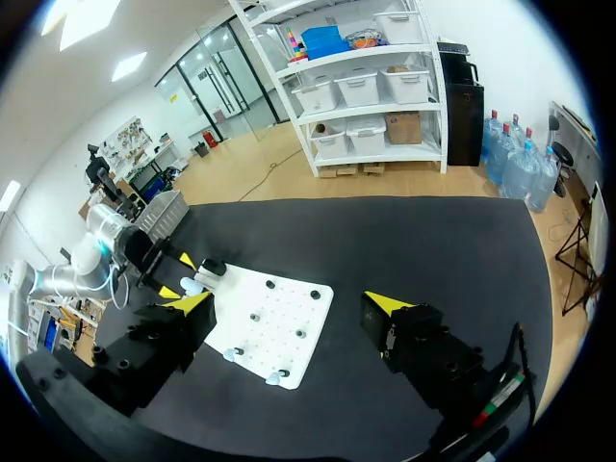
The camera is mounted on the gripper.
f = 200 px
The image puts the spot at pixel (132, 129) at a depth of 272.4 centimetres.
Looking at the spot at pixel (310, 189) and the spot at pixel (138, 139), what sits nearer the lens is the spot at pixel (310, 189).
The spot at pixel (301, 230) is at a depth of 39.0 centimetres.
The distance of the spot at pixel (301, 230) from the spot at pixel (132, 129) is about 443.2 centimetres.
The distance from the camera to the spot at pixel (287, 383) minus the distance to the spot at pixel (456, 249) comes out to -3.2 centimetres.
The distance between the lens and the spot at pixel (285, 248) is 37.3 centimetres.
